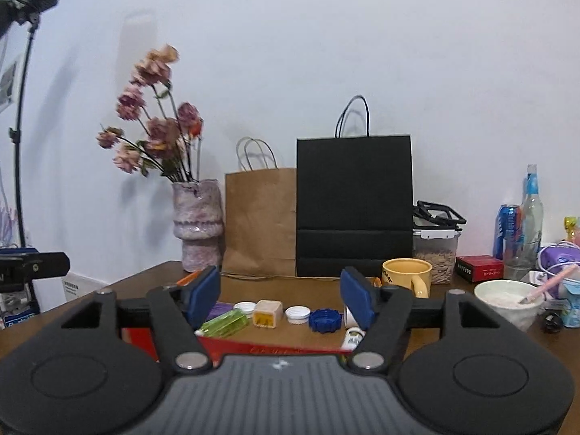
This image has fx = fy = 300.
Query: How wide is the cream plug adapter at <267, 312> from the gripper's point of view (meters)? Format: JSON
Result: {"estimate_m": 0.05}
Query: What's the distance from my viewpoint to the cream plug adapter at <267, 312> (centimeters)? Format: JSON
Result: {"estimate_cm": 46}
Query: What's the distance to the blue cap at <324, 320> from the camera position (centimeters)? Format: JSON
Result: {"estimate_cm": 44}
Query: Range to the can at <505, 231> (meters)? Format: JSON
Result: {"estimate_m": 0.57}
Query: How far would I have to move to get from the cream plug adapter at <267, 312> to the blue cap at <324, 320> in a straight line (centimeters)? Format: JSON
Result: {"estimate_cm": 9}
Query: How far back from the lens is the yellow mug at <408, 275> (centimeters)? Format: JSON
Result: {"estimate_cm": 47}
